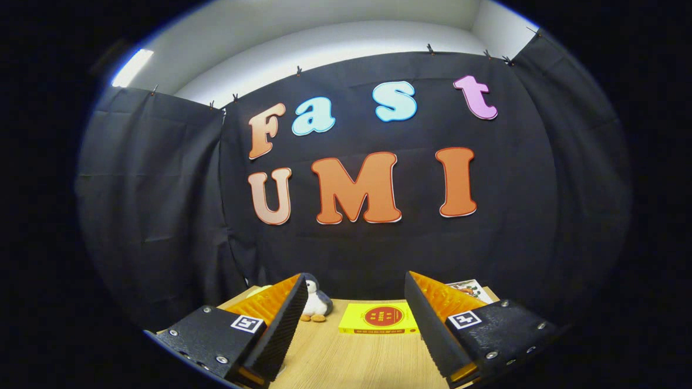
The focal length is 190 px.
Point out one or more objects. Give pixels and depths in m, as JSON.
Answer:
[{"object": "printed card", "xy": [471, 289], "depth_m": 0.468}, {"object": "flat yellow book", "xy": [380, 319], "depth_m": 0.482}, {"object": "small penguin toy", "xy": [314, 300], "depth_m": 0.587}]

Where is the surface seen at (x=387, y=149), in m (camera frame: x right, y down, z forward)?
(0.171, -0.212, 0.765)

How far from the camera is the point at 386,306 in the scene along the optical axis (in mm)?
549

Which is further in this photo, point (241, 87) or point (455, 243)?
point (241, 87)

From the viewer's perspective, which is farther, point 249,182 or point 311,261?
point 249,182

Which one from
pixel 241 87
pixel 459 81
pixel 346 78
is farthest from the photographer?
pixel 241 87

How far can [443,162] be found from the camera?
0.69m

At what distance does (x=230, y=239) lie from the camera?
1.06 m

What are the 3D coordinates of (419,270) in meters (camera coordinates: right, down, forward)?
(0.302, 0.358, 0.696)

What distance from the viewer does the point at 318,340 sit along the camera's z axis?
42.3cm

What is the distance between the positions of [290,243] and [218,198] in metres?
0.63

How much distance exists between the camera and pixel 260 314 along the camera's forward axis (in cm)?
8.1

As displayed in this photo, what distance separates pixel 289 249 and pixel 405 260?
57.4cm

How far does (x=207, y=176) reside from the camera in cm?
105.8

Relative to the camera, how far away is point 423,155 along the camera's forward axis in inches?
28.19

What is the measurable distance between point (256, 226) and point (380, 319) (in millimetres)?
874

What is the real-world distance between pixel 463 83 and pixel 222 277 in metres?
1.87

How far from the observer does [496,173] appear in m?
0.61
